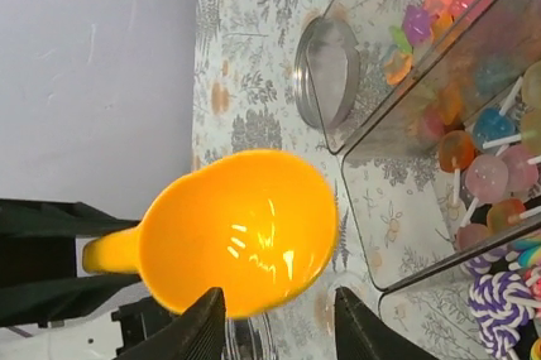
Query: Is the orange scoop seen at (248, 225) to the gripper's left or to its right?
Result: Left.
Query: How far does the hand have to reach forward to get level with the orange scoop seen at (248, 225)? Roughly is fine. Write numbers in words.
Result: Five centimetres.
